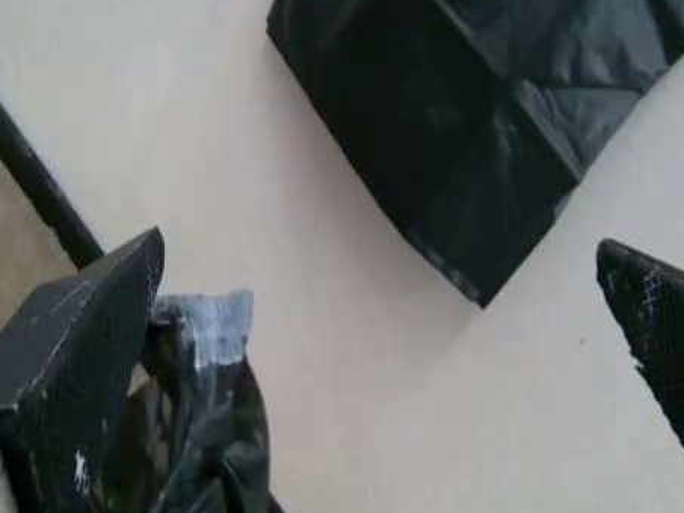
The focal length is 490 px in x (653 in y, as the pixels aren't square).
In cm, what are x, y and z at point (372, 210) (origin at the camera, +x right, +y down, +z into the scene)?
(3.0, -3.5, 49.4)

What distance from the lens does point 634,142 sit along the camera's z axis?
0.393 metres

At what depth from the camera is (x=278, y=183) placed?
0.528m

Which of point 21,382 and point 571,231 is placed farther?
point 571,231

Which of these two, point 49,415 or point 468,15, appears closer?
point 49,415

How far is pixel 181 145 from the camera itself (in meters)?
0.565

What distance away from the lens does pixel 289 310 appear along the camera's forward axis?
56.2 centimetres

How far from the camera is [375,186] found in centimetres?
40.0

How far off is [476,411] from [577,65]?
26.7 cm

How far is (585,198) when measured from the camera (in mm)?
416

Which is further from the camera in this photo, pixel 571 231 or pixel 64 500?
pixel 571 231

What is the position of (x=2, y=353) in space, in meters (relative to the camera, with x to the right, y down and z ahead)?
(-0.054, 0.012, 0.076)

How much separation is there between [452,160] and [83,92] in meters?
0.485

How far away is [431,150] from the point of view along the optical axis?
377 millimetres

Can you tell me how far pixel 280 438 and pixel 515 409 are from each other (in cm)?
28.3

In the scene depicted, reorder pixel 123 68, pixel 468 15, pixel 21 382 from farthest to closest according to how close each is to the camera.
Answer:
pixel 123 68 → pixel 468 15 → pixel 21 382

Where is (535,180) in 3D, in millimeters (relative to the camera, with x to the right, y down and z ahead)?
(148, -44, 379)

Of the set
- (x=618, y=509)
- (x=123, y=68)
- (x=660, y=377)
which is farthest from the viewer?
(x=123, y=68)

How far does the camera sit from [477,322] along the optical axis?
48.0 cm

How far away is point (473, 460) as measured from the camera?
514mm

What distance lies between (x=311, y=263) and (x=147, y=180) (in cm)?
23.2

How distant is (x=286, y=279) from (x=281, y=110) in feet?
0.466

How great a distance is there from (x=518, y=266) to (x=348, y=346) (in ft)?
0.667
